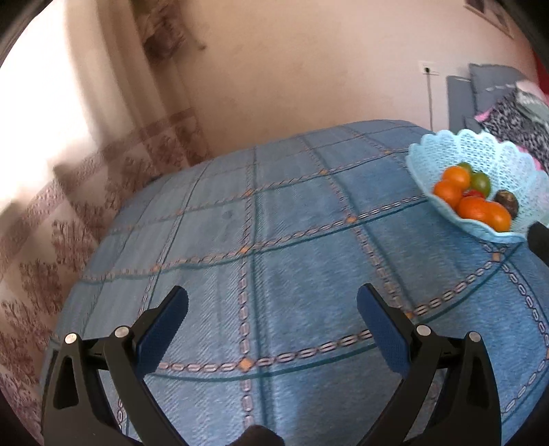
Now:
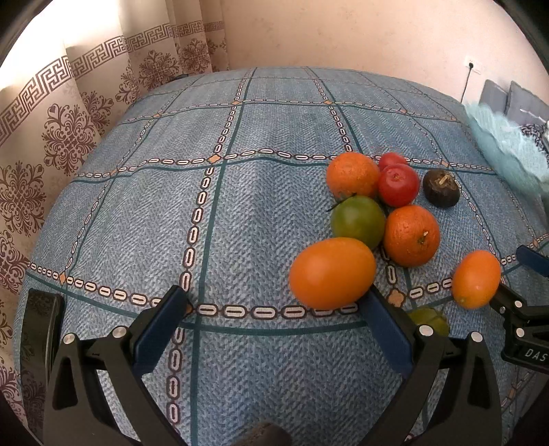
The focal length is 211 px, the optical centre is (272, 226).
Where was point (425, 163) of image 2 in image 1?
[324, 231]
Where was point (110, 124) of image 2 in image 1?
[106, 228]
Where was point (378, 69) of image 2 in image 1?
[343, 113]
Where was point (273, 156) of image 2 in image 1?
[187, 264]
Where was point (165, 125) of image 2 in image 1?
[134, 238]
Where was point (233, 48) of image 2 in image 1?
[208, 132]
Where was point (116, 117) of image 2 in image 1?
[108, 221]
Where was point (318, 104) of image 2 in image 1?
[240, 197]
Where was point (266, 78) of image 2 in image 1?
[211, 176]
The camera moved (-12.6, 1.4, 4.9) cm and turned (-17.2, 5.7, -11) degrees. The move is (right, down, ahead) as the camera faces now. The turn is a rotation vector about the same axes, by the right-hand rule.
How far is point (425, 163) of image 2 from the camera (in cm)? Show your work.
Same point in image 1: (324, 231)
Lens distortion: too large to triangulate
Depth ≈ 17.6 cm
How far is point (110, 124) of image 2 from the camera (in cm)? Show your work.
Same point in image 1: (106, 228)
Lens distortion: too large to triangulate
Depth ≈ 32.8 cm
